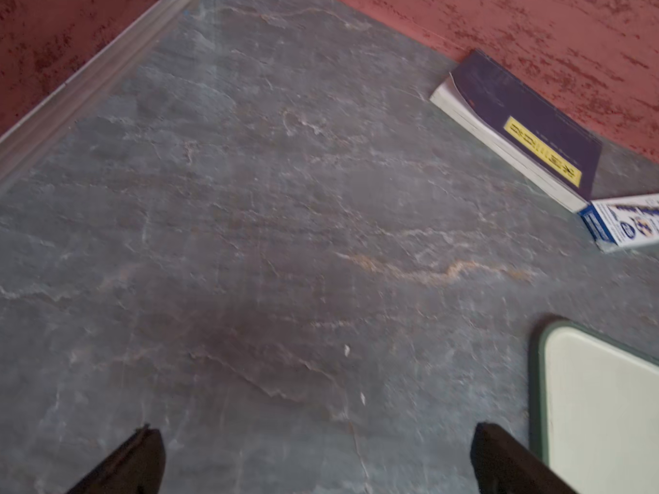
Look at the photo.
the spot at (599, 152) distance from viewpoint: 38.7 centimeters
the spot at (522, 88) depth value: 39.4 centimeters
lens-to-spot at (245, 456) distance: 17.1 centimeters
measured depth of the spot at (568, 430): 22.2 centimeters
